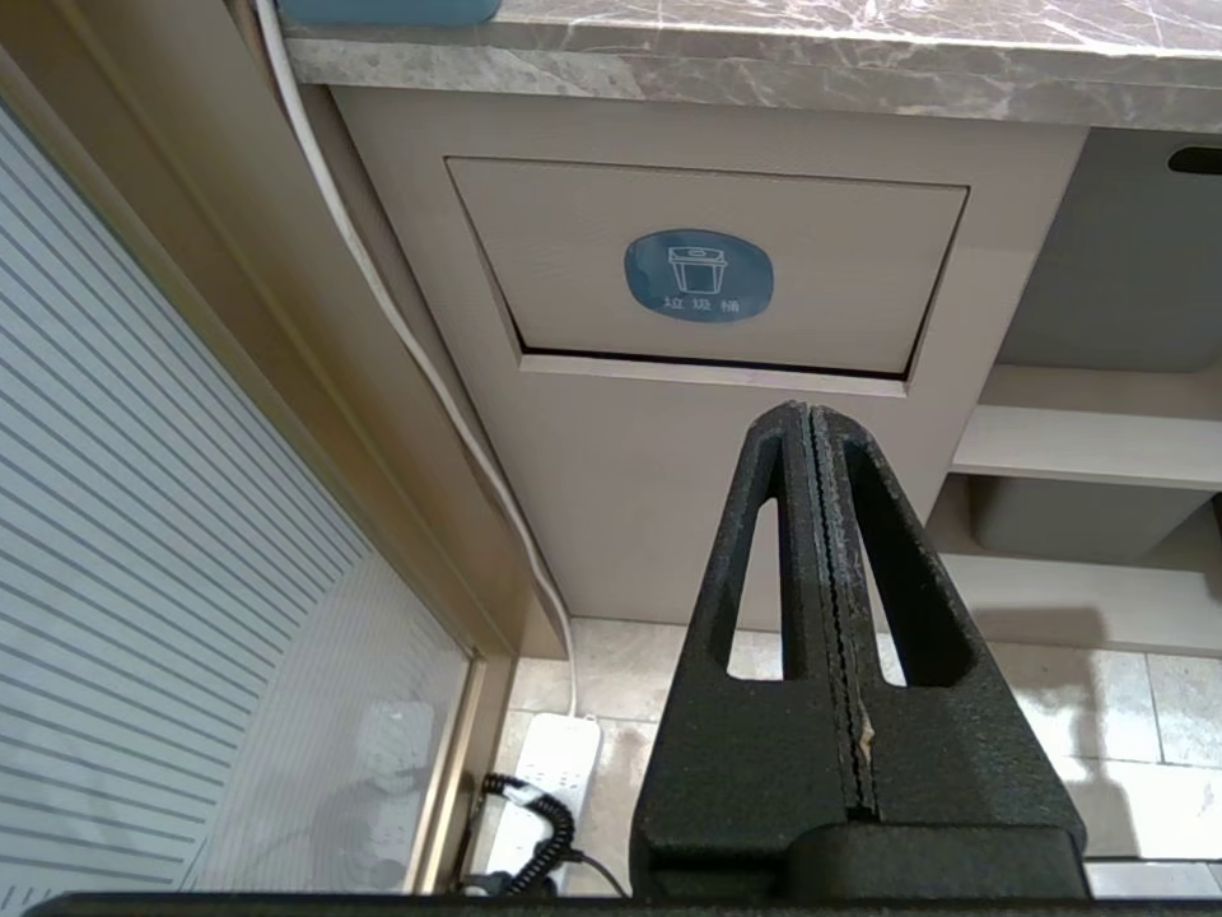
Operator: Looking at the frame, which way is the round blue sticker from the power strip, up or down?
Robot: up
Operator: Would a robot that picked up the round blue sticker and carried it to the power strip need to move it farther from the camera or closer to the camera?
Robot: farther
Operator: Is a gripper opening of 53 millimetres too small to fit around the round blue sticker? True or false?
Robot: true
